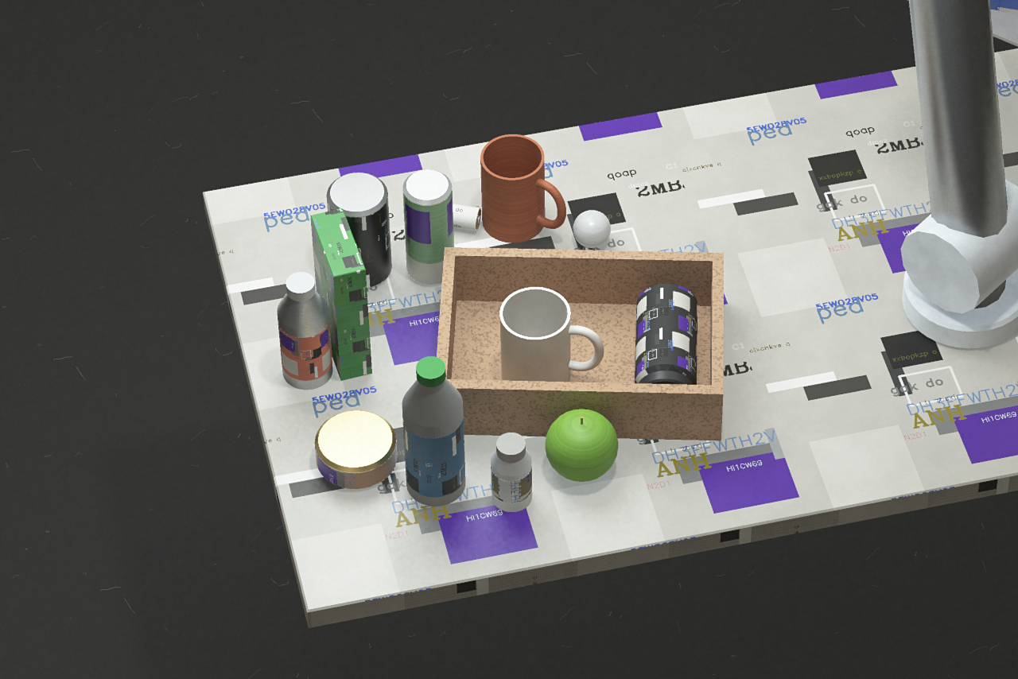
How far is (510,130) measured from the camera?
5045 mm

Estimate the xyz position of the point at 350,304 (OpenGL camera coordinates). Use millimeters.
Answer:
(-166, 37, -3843)

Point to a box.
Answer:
[343,292]

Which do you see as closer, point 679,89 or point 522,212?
point 522,212

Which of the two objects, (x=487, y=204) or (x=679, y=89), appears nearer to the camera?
(x=487, y=204)

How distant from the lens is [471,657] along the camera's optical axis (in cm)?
445.0

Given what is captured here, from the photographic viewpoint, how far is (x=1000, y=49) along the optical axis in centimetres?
513.8

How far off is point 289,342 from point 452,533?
0.274 meters

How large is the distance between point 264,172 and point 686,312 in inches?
48.34

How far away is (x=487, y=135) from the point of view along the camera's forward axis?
16.534 ft

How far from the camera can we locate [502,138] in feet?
13.216

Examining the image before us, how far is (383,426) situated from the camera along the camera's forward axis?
3.839 m

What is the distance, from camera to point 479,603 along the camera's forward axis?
4.505 m

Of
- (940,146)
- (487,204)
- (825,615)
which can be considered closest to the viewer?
(940,146)

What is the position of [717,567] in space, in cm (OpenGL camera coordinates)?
(25.8, -28.1, -453.6)

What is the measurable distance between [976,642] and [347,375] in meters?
0.966

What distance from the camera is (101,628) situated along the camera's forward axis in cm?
448.7

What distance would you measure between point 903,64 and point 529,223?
122.8 cm

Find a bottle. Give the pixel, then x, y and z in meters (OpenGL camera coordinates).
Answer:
(433, 436), at (-0.076, -0.098, -3.727)
